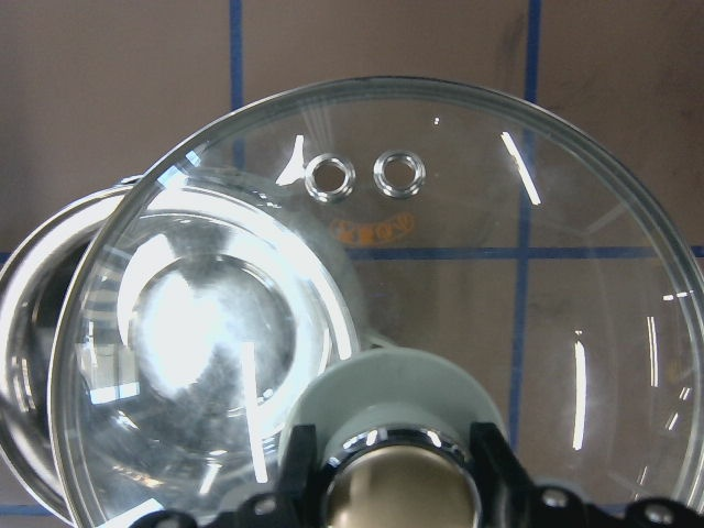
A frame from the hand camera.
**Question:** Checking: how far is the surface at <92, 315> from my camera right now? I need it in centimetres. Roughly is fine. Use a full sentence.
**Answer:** The depth of the surface at <92, 315> is 19 cm.

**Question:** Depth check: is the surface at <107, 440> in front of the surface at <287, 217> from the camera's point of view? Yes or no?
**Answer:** yes

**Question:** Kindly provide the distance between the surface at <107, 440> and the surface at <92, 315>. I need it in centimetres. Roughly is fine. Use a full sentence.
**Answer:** Measured in 3D, the distance from the surface at <107, 440> to the surface at <92, 315> is 5 cm.

